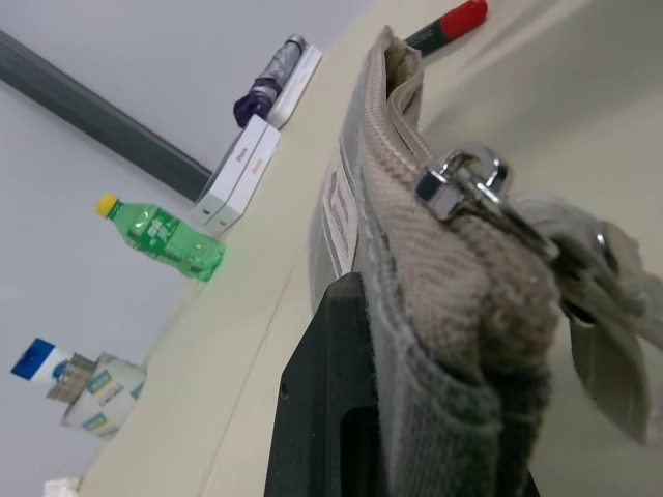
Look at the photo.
Q: Estimate depth: the spot at pixel (x=252, y=176). In millimeters, please. No need to be exact. Return JSON.
A: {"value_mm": 562}
Q: the depth at the spot at pixel (x=116, y=130) (millimeters)? No need to be exact. Return JSON.
A: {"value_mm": 819}
Q: Determine whether the spot at pixel (x=192, y=253) is positioned farther from the camera than the spot at pixel (x=115, y=115). Return JSON.
A: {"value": false}
Q: In this picture, how far from the camera is the spot at pixel (x=287, y=305) (millimeters)? No need to be exact. Return JSON.
A: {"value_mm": 276}
